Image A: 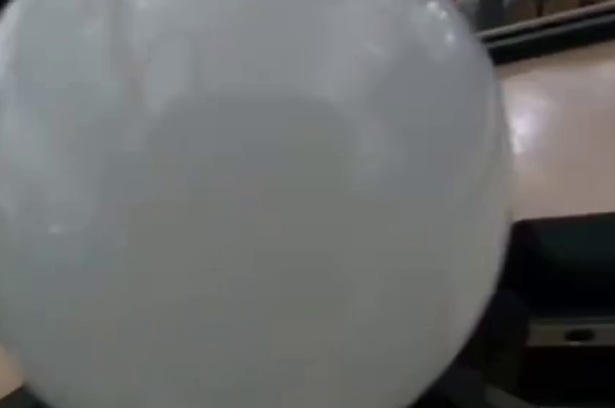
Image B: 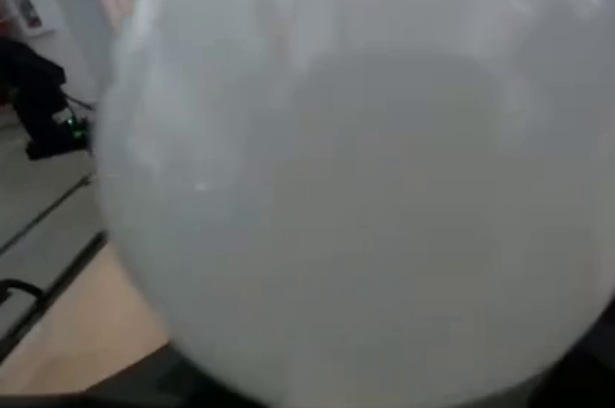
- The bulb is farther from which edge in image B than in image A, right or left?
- left
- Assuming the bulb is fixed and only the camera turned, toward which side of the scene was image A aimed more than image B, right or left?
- right
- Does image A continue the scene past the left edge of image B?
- no
